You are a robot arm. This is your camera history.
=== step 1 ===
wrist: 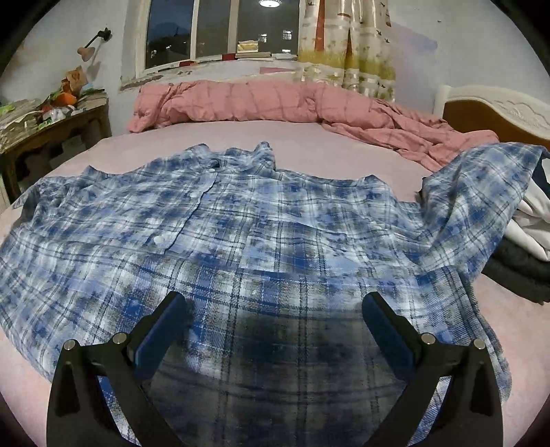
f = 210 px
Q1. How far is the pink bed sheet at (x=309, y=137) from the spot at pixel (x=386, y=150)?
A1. Measured in 3D, the distance from the pink bed sheet at (x=309, y=137) to the spot at pixel (x=386, y=150) is 0.264 meters.

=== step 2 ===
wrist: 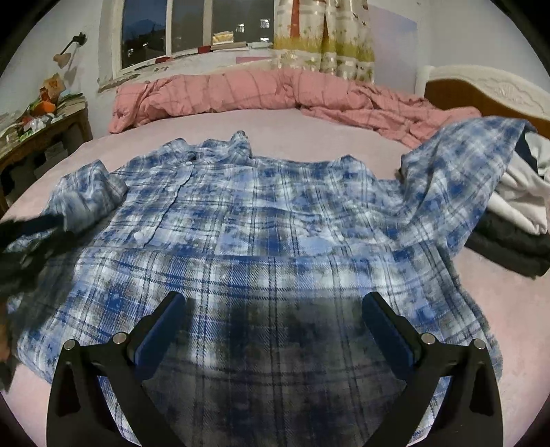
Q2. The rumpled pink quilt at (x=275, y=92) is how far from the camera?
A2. The z-distance from the camera to the rumpled pink quilt at (x=275, y=92) is 0.797 meters.

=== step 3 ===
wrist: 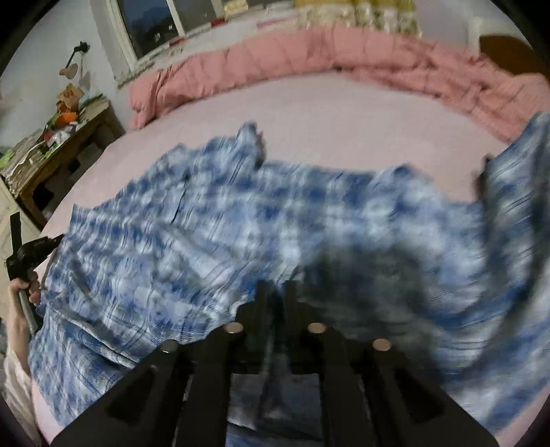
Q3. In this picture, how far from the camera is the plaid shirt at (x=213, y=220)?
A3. Measured from the camera, the plaid shirt at (x=213, y=220) is 0.216 meters away.

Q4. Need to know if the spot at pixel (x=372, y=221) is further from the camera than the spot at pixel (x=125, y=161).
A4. Nope.

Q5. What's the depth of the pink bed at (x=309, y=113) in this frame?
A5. The camera depth at the pink bed at (x=309, y=113) is 0.344 meters.

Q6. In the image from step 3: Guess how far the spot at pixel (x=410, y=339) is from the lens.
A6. The spot at pixel (x=410, y=339) is at a depth of 0.098 meters.

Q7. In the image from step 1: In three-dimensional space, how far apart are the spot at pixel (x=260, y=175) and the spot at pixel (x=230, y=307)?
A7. The spot at pixel (x=230, y=307) lies at a distance from the spot at pixel (x=260, y=175) of about 0.264 meters.

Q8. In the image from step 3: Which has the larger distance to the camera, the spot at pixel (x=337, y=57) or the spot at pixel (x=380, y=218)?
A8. Comparing how far the spot at pixel (x=337, y=57) and the spot at pixel (x=380, y=218) are from the camera, the farther is the spot at pixel (x=337, y=57).

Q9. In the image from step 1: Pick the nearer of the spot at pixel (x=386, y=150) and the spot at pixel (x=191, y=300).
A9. Comparing the spot at pixel (x=386, y=150) with the spot at pixel (x=191, y=300), the nearer to the camera is the spot at pixel (x=191, y=300).

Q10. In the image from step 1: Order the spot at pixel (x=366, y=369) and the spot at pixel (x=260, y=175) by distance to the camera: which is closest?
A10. The spot at pixel (x=366, y=369) and the spot at pixel (x=260, y=175) differ in depth, and the closer of them is the spot at pixel (x=366, y=369).

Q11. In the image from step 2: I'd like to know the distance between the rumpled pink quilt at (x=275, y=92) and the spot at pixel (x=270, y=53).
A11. The rumpled pink quilt at (x=275, y=92) and the spot at pixel (x=270, y=53) are 0.412 meters apart.

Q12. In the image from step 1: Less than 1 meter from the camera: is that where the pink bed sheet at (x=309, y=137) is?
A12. Yep.

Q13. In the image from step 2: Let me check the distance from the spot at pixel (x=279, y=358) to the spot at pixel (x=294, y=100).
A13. Going straight from the spot at pixel (x=279, y=358) to the spot at pixel (x=294, y=100) covers 0.972 meters.

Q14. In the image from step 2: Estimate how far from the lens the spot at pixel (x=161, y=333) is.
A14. The z-distance from the camera to the spot at pixel (x=161, y=333) is 0.075 meters.

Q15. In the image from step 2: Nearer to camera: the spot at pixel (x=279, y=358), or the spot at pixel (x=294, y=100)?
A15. Between the spot at pixel (x=279, y=358) and the spot at pixel (x=294, y=100), the one more in the foreground is the spot at pixel (x=279, y=358).

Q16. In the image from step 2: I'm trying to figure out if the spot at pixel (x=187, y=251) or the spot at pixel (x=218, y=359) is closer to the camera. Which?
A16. In the depth comparison of the spot at pixel (x=187, y=251) and the spot at pixel (x=218, y=359), the closer one is the spot at pixel (x=218, y=359).

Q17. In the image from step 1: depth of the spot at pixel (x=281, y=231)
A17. The spot at pixel (x=281, y=231) sits 0.230 meters from the camera.

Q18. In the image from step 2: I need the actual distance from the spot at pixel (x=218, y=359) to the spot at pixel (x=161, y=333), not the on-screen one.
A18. The estimated distance from the spot at pixel (x=161, y=333) to the spot at pixel (x=218, y=359) is 0.045 meters.

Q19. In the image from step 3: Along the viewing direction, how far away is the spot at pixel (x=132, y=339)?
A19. From the lens, the spot at pixel (x=132, y=339) is about 0.138 meters away.

